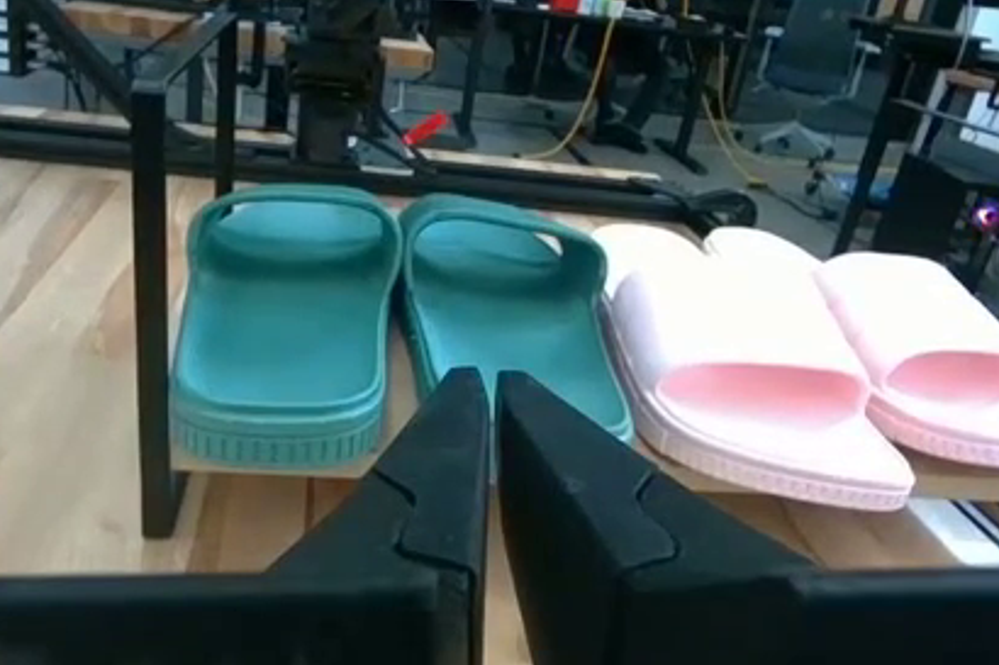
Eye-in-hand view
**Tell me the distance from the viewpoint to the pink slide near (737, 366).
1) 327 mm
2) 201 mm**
1) 327 mm

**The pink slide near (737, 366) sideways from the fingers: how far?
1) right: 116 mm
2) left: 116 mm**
1) right: 116 mm

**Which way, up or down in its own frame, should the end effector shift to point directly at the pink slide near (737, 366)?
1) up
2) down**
2) down

